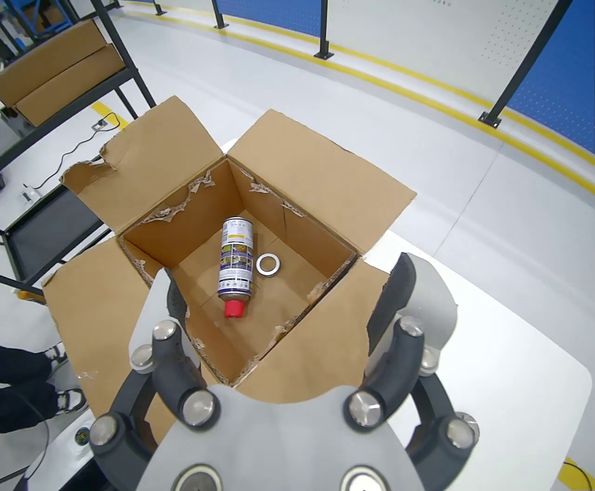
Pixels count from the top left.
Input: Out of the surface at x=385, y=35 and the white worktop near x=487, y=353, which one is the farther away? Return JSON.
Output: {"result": "surface at x=385, y=35"}
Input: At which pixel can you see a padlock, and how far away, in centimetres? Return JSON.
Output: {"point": null, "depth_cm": null}
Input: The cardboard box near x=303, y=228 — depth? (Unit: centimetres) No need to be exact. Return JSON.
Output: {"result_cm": 38}
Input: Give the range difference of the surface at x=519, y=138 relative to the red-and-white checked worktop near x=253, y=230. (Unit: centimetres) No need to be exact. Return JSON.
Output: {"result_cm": null}
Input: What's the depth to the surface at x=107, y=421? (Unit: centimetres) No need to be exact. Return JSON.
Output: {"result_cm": 6}
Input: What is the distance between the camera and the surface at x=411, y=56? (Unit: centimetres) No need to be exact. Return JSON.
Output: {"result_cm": 161}
